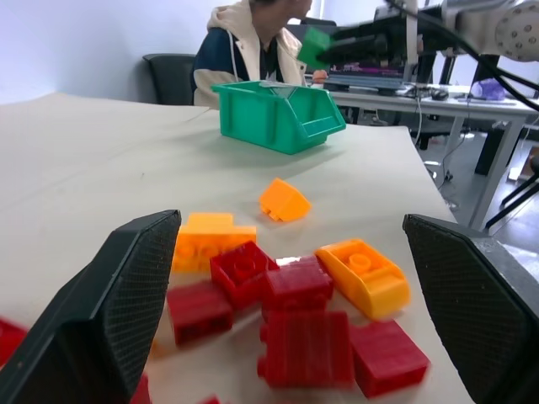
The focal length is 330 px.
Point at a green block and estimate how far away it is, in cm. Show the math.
Location: (317, 41)
Edge pixels: (311, 66), (322, 31)
Span in pixels = sqrt((322 - 311)^2 + (66 - 31)^2) = 37 px
Actual span: about 4.0 cm
Depth = focal length * actual span / span in pixels = 330 * 4.0 / 37 = 35.7 cm
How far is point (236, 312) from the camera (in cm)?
20.3
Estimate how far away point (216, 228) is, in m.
0.241
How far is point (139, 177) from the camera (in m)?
0.390
